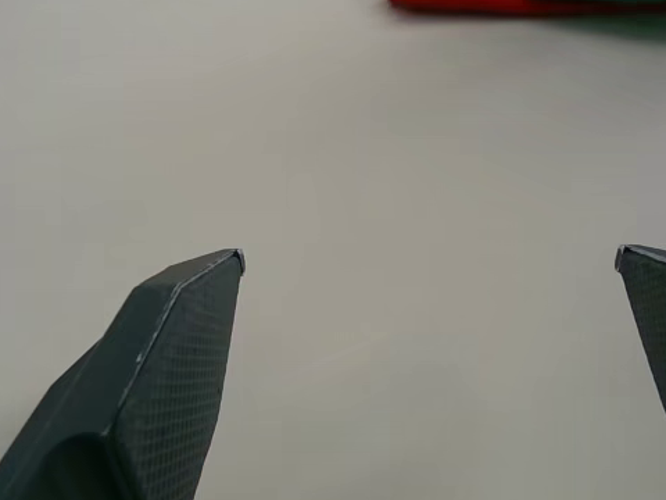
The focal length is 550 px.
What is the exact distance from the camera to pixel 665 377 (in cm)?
8.4

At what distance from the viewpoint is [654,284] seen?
86 mm

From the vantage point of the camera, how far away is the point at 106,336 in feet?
0.227

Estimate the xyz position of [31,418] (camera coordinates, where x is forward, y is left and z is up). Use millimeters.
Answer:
(64, 34, -19)

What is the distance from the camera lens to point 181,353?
7.3 centimetres

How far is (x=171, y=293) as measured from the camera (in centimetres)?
7.4

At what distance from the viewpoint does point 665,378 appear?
3.29 inches

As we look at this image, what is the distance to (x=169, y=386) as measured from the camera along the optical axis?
69mm

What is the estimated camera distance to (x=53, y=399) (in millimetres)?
65

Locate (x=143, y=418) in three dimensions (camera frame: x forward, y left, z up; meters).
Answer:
(0.063, 0.021, -0.019)

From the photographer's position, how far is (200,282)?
0.081 m

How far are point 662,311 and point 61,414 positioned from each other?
8.5 centimetres

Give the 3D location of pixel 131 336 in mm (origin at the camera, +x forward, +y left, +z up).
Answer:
(68, 24, -10)
